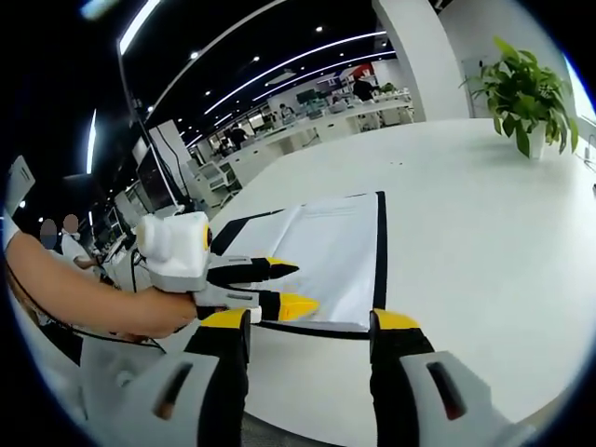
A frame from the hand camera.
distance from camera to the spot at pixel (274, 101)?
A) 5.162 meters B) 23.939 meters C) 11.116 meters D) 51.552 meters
A) 5.162 meters

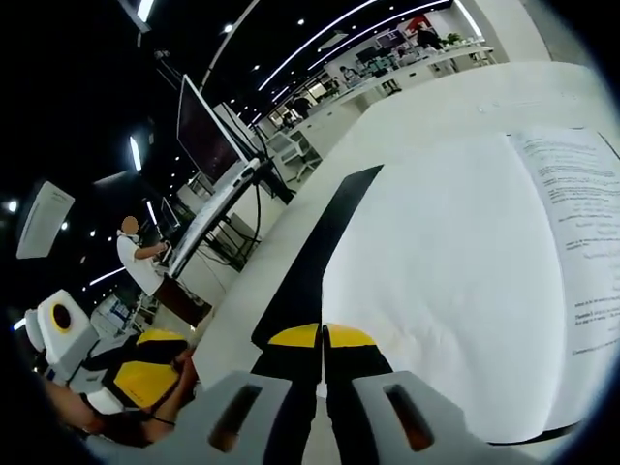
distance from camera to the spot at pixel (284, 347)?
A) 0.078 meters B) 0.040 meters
A) 0.078 meters

